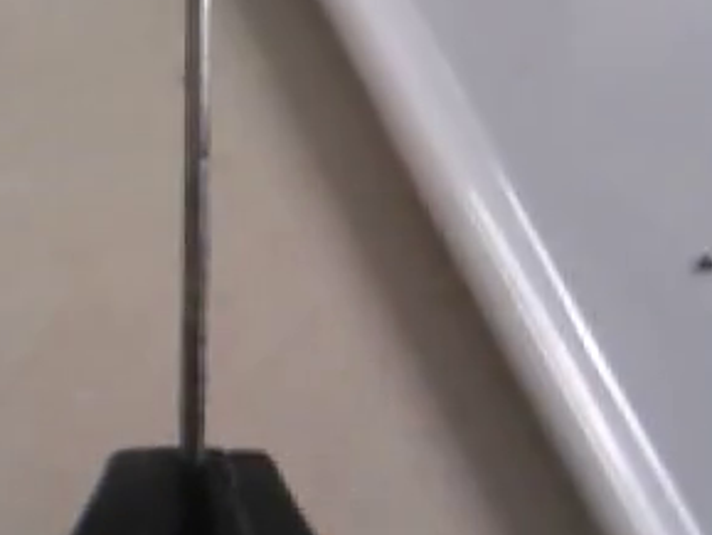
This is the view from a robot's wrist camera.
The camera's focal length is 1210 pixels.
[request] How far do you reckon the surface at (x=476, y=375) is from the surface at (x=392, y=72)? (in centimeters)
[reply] The distance is about 5.8 centimeters.
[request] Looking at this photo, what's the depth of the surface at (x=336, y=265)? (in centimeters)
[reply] The depth is 22.5 centimeters.
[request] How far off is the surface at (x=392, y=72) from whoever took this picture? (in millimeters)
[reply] It's 228 millimeters away.
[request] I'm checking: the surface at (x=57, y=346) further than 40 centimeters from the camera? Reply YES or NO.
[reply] NO
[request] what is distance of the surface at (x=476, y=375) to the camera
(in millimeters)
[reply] The depth is 226 millimeters.
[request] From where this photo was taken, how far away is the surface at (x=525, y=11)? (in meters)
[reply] Maybe 0.244 meters.
